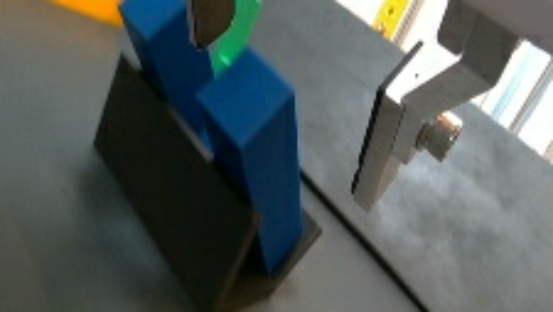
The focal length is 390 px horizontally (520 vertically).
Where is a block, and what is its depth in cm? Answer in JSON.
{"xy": [249, 109], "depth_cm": 15.6}
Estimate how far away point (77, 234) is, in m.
0.180
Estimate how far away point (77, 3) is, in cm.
39.5
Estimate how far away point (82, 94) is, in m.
0.278
